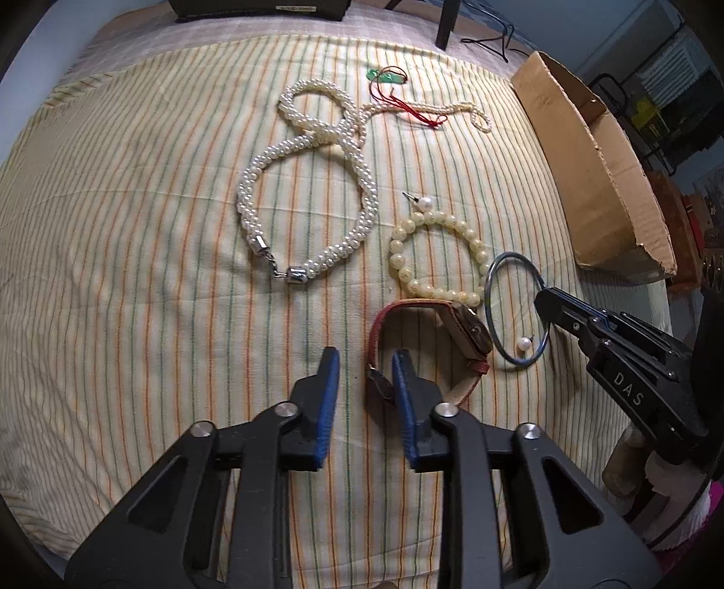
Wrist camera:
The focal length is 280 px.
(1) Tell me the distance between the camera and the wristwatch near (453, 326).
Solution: 12.6 cm
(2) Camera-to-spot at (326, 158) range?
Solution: 15.1 cm
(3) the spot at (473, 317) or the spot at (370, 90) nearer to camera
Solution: the spot at (473, 317)
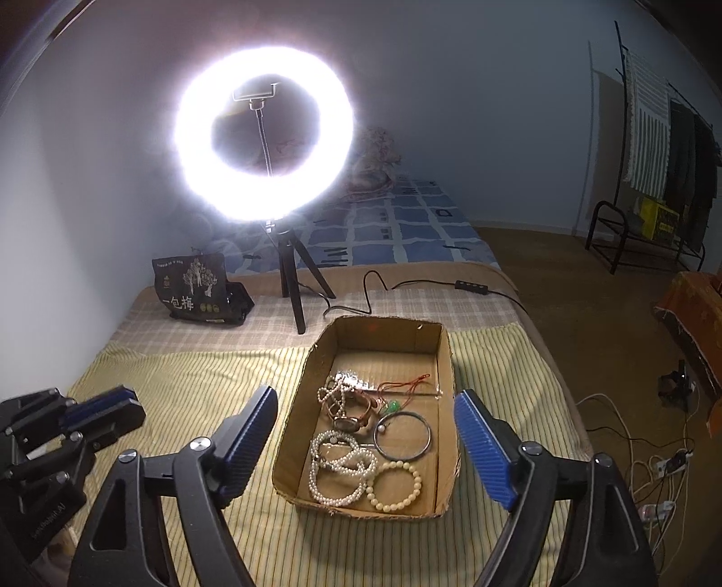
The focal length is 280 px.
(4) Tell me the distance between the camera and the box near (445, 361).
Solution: 34.8 cm
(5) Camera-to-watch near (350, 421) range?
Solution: 30.5 cm
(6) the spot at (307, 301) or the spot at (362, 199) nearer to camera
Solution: the spot at (307, 301)
